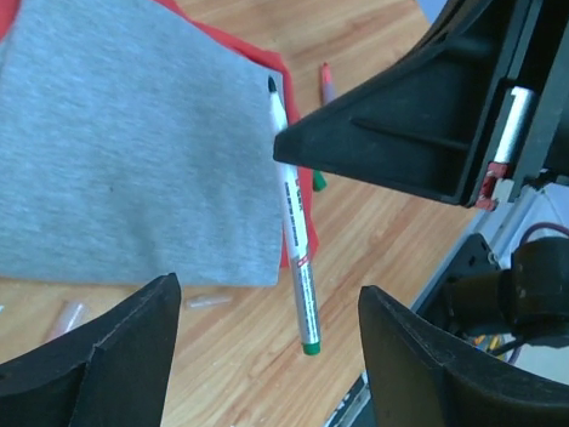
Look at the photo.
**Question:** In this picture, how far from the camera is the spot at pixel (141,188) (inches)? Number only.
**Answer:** 11.1

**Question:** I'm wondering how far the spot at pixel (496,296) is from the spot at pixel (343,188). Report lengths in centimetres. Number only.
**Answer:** 17.1

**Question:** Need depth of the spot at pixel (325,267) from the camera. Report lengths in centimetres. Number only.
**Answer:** 40.6

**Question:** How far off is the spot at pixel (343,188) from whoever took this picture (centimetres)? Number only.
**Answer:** 44.4

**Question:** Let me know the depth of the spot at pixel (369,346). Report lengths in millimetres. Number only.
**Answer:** 132

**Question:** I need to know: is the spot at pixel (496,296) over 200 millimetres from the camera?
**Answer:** Yep.

